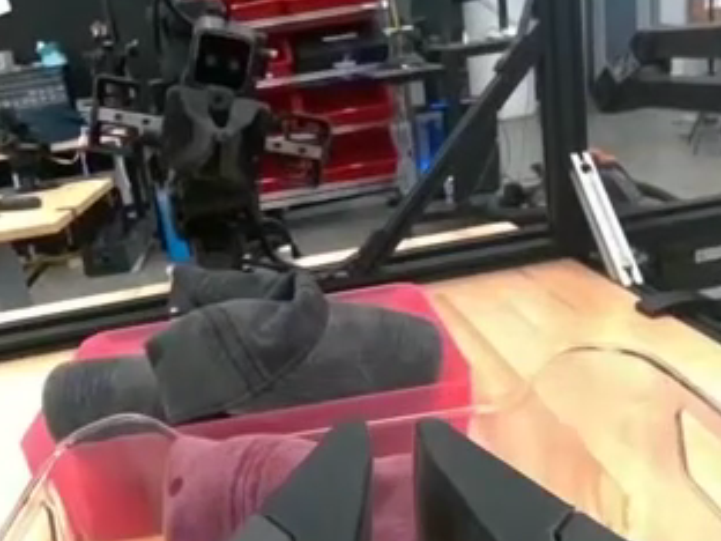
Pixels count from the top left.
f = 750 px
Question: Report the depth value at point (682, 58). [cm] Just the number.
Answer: 92.5

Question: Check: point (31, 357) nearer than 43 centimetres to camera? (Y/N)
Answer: N

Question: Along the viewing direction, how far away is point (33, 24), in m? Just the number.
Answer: 3.686

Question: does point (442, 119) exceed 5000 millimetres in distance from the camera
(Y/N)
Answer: N

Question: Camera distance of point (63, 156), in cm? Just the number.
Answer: 326.1

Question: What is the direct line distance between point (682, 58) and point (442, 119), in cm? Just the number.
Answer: 286.5

